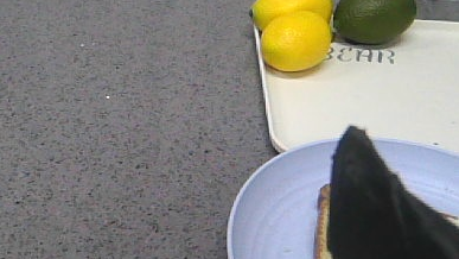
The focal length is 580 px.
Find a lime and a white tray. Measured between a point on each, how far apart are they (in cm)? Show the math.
Lime: at (376, 10), depth ≈ 59.0 cm
White tray: at (458, 87), depth ≈ 55.5 cm
Difference in the image plane ≈ 10.0 cm
Depth difference = 59.0 - 55.5 = 3.5 cm
Distance = √(difference in the image plane² + depth difference²) = √(10.0² + 3.5²) = 10.6 cm
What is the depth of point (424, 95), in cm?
54.0
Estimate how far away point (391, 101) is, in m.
0.528
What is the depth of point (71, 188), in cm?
41.4
